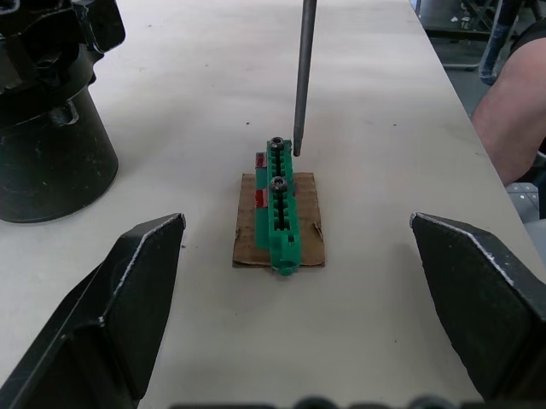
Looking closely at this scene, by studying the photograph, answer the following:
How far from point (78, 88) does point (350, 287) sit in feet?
0.313

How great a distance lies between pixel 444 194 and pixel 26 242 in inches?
5.64

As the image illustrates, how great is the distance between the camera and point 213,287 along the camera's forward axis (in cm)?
9.6

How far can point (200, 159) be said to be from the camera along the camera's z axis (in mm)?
135

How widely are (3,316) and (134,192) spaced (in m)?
0.052

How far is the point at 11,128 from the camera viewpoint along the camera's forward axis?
0.088 meters

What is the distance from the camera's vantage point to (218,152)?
0.138 meters

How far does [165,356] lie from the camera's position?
0.269 feet

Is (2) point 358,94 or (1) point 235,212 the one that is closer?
(1) point 235,212

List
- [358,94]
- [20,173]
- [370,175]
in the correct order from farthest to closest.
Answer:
[358,94] > [370,175] > [20,173]

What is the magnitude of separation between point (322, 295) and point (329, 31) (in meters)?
0.196

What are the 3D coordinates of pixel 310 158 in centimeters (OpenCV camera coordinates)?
(1.4, -1.6, 13.5)

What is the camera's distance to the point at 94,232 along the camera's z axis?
0.359 ft

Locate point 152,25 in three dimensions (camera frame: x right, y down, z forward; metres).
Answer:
(-0.087, -0.123, 0.237)

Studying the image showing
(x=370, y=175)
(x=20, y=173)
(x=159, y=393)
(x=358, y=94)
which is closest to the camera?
(x=159, y=393)

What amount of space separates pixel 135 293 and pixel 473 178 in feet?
0.406

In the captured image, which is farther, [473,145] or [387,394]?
[473,145]

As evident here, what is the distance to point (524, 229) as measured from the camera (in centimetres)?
11.1

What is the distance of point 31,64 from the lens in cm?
7.5

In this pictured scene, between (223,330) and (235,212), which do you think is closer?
(223,330)

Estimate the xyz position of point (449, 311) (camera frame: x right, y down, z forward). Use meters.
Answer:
(0.042, 0.027, 0.081)

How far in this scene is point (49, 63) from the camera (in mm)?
83

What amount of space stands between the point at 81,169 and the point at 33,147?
17 millimetres
